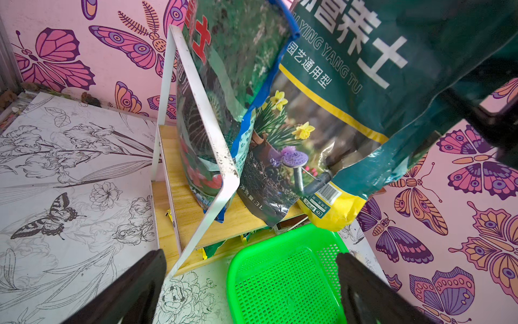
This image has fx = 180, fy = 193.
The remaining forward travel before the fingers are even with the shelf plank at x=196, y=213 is 0.129 meters.
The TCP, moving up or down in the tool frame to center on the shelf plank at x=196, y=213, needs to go 0.088 meters down.
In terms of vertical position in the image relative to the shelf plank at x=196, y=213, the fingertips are further down.
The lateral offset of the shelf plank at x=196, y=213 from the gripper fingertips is 0.075 meters left.
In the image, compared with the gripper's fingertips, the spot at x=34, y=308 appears lower.
